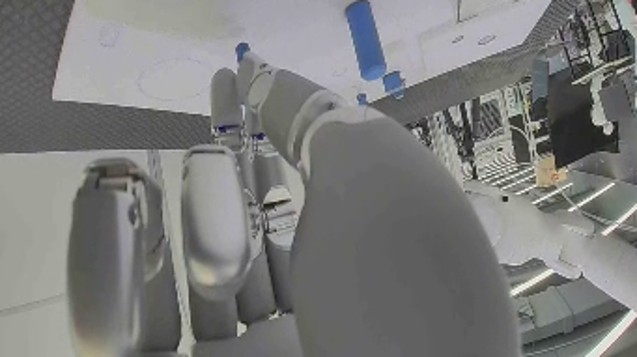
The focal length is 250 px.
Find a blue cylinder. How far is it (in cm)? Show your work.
Pixel: (370, 58)
Endpoints: (356, 1), (375, 79)
Span in pixels = sqrt((375 - 356)^2 + (79 - 1)^2) = 80 px
True span: about 4.2 cm
Distance = focal length * true span / span in pixels = 250 * 4.2 / 80 = 13.1 cm
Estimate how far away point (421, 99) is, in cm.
48.6
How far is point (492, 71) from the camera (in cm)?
41.3
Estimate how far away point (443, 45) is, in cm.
23.7
